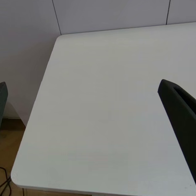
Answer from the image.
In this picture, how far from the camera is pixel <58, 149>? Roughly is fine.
The depth is 0.46 m.
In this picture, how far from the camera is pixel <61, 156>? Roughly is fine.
The depth is 0.45 m.
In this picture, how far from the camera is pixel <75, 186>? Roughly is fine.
The depth is 0.40 m.
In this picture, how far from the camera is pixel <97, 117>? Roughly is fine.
The depth is 0.51 m.
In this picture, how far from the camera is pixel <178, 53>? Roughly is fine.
The depth is 0.65 m.
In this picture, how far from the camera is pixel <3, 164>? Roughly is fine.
The depth is 1.22 m.
